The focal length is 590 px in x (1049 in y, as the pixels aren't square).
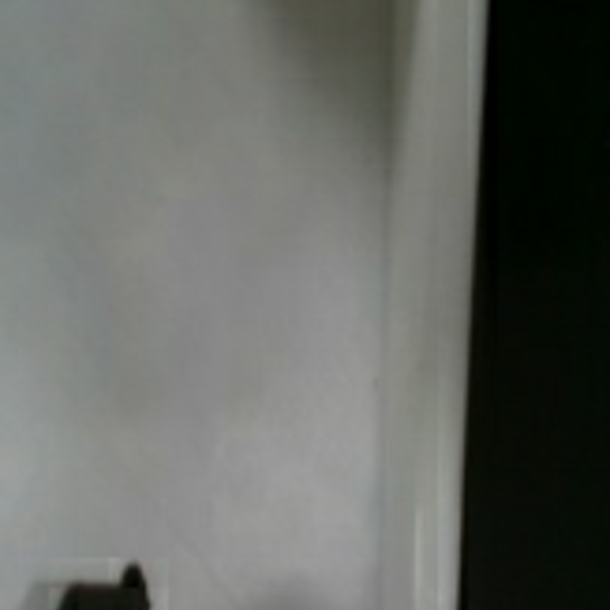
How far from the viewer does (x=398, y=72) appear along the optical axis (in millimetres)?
98

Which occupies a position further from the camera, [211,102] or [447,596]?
[447,596]

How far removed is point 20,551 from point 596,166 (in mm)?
110

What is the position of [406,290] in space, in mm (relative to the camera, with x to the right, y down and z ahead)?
(18, -2, 105)

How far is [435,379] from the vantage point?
0.109m

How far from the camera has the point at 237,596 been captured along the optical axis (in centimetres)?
11.3

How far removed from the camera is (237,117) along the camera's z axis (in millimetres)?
98

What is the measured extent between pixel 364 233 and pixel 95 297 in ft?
0.150

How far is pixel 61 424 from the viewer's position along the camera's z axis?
4.17 inches

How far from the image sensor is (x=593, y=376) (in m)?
0.111

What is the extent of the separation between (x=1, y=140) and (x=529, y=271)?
9.0 cm

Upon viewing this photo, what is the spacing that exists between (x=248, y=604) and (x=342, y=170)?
0.164ft

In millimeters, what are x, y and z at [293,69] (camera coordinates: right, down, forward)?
(-2, -22, 97)

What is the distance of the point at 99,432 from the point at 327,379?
0.131ft

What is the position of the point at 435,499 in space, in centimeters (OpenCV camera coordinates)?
(2.6, 2.1, 11.3)

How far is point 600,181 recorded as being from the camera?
104 mm

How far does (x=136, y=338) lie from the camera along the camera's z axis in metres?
0.104

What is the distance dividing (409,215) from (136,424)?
0.052 metres

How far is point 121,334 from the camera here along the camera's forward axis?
0.340 feet
